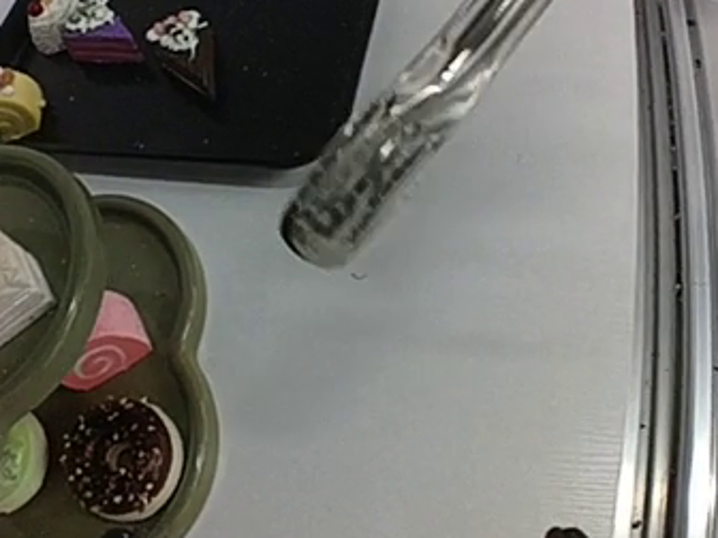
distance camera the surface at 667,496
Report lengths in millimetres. 340 millimetres
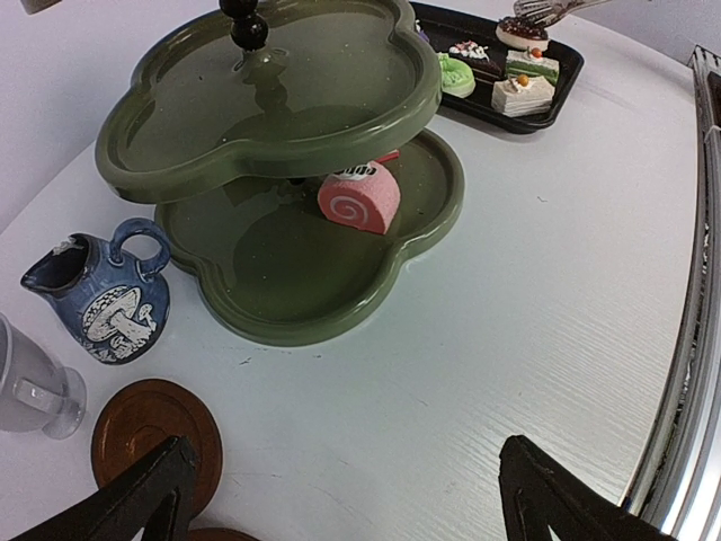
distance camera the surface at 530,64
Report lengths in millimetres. 376 millimetres
